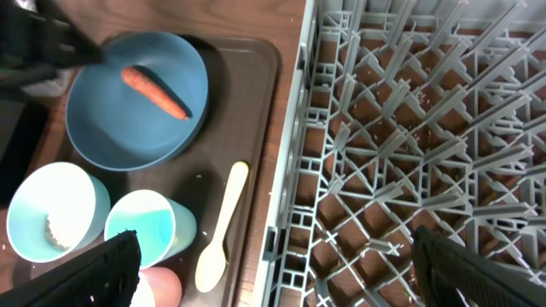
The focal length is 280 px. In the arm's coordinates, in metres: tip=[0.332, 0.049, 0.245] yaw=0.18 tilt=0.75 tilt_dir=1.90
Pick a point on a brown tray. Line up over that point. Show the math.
Brown tray: at (188, 178)
Where the gripper would land: (299, 244)
Gap right in the picture ≈ -0.147 m
Gap up in the picture ≈ 0.083 m
Picture right, in the arm's axes = (cos(yaw), sin(yaw)) = (cos(0.18), sin(0.18)) = (0.984, 0.179)
Picture up, in the arm's axes = (-sin(yaw), cos(yaw)) = (-0.179, 0.984)
Move = gap right · picture right + gap up · picture up = -0.147 · (0.984, 0.179) + 0.083 · (-0.179, 0.984) = (-0.160, 0.055) m
Goal = tip + move = (0.332, 0.049) + (-0.160, 0.055) = (0.172, 0.104) m
Distance to move = √((-0.160)² + 0.055²) = 0.169 m
Lined up before the move (within 0.02 m)? 0.169 ≥ 0.02, so no
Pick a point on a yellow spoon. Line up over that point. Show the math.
Yellow spoon: at (211, 263)
Where the gripper would land: (299, 244)
Gap right in the picture ≈ -0.107 m
Gap up in the picture ≈ -0.024 m
Picture right, in the arm's axes = (cos(yaw), sin(yaw)) = (cos(0.18), sin(0.18)) = (0.984, 0.179)
Picture up, in the arm's axes = (-sin(yaw), cos(yaw)) = (-0.179, 0.984)
Move = gap right · picture right + gap up · picture up = -0.107 · (0.984, 0.179) + (-0.024) · (-0.179, 0.984) = (-0.101, -0.043) m
Goal = tip + move = (0.332, 0.049) + (-0.101, -0.043) = (0.231, 0.006) m
Distance to move = √((-0.101)² + (-0.043)²) = 0.110 m
Lined up before the move (within 0.02 m)? 0.110 ≥ 0.02, so no
